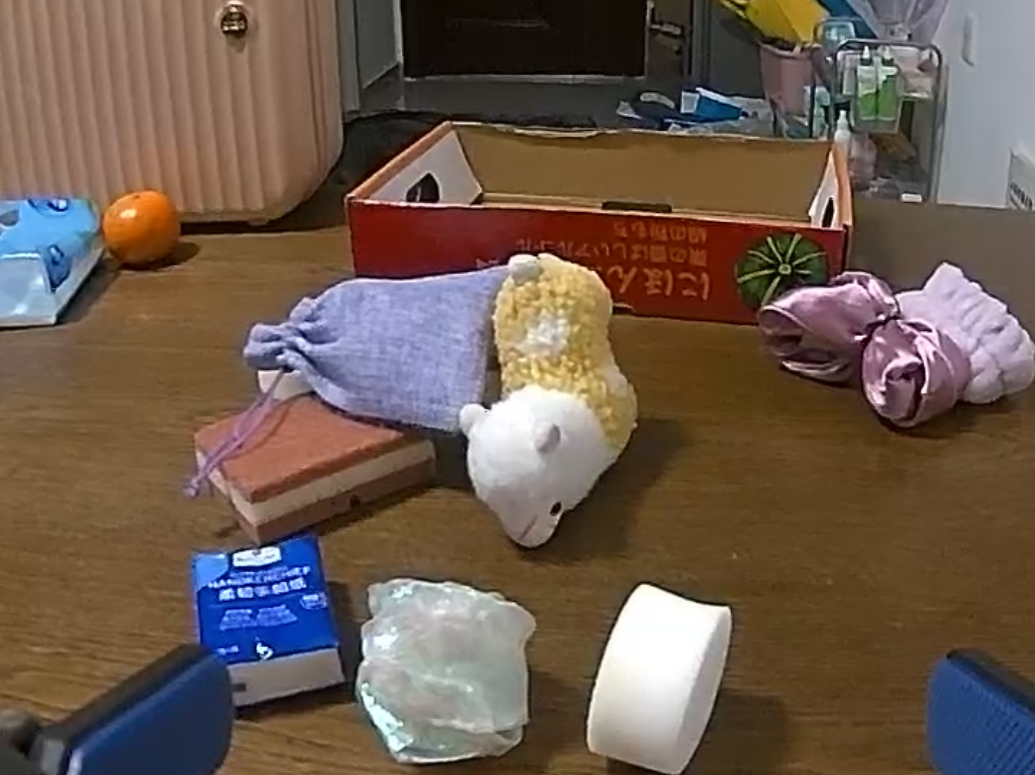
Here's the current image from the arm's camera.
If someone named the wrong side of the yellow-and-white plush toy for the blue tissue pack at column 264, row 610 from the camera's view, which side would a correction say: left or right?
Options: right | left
left
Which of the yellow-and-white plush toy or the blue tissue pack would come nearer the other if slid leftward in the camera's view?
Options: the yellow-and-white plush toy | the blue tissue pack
the yellow-and-white plush toy
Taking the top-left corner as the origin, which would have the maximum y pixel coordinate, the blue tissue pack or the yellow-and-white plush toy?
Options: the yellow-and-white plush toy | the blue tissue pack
the blue tissue pack
